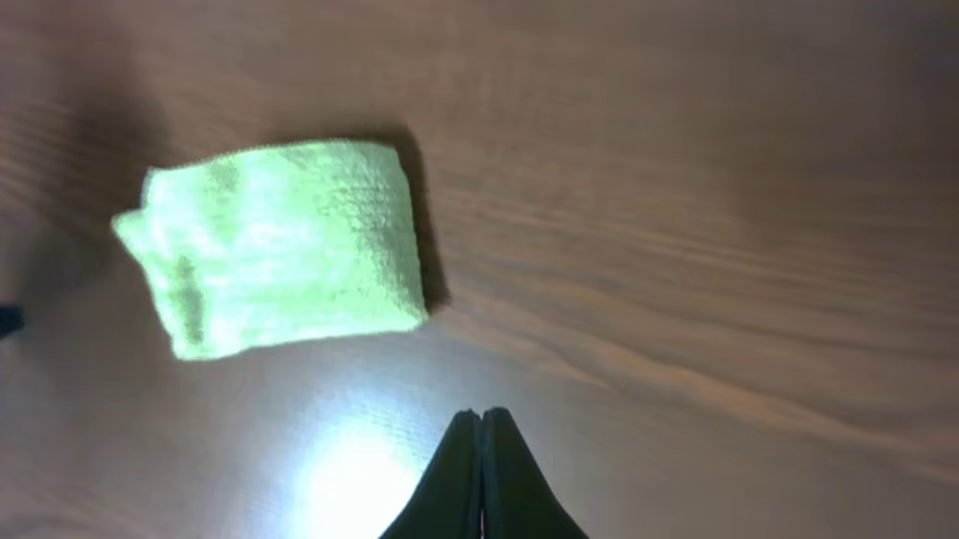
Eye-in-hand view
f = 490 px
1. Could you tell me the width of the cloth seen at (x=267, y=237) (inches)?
about 4.3 inches
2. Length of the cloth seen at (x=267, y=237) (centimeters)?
about 15.6 centimeters
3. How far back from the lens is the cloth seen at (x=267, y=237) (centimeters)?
about 25.9 centimeters
